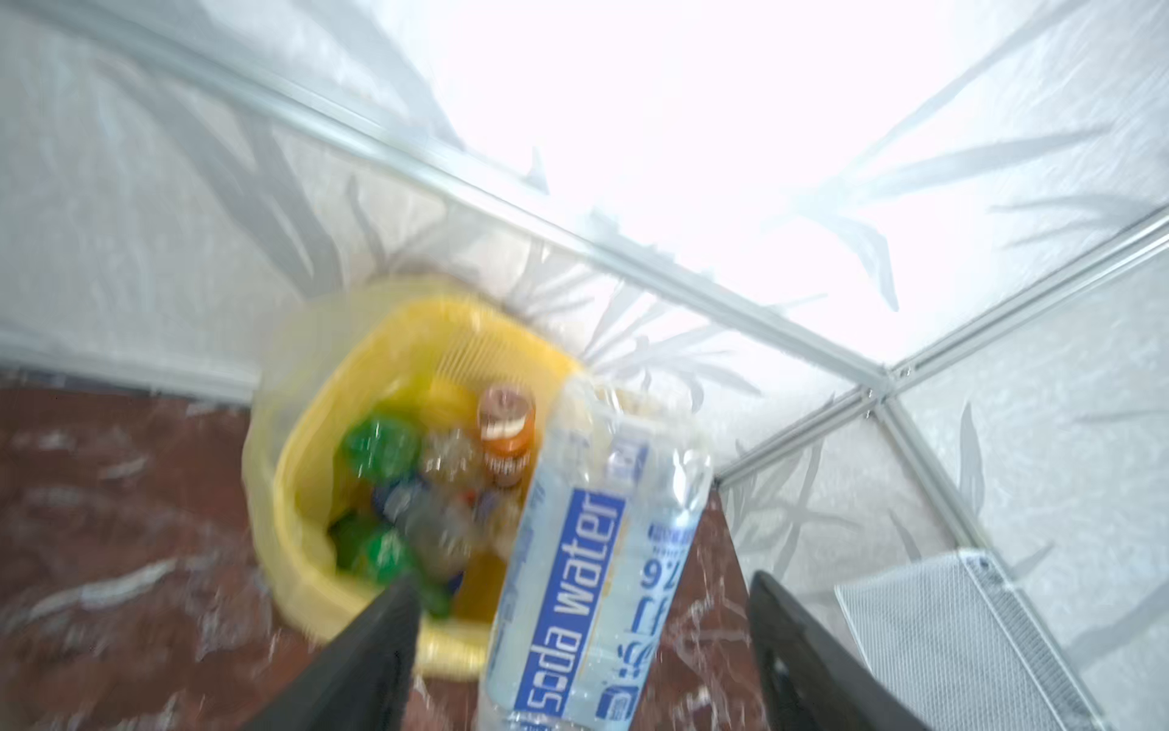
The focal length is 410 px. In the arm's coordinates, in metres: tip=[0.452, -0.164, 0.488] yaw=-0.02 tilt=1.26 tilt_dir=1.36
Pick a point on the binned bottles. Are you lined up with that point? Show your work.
Binned bottles: pixel (506, 430)
Where the gripper would land, going straight down: (323, 730)
Gap right in the image ≈ 0.061 m
Gap up in the image ≈ 0.205 m
Image right, in the arm's axes = (cos(yaw), sin(yaw)) = (cos(-0.02), sin(-0.02)) = (1.000, -0.020)
Image up, in the arm's axes = (-sin(yaw), cos(yaw)) = (0.020, 1.000)
Move = gap right × image right + gap up × image up = 0.061 × (1.000, -0.020) + 0.205 × (0.020, 1.000) = (0.065, 0.204) m
Goal = tip + move = (0.452, -0.164) + (0.065, 0.204) = (0.517, 0.040) m
Distance to move = √(0.065² + 0.204²) = 0.214 m
Lined up (within 0.02 m)? 0.214 ≥ 0.02, so no
